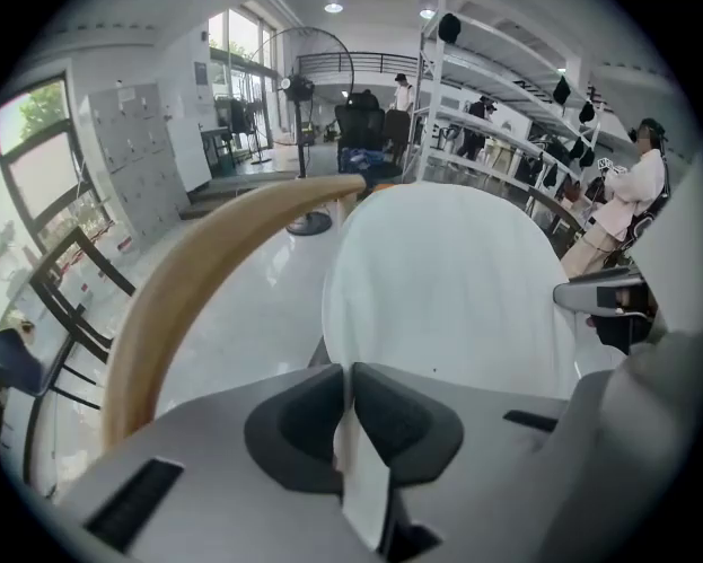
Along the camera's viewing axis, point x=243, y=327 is 82 cm out.
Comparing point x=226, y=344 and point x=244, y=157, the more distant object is point x=244, y=157.
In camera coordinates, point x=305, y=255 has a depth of 123 cm.
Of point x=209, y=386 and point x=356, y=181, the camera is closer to point x=356, y=181.
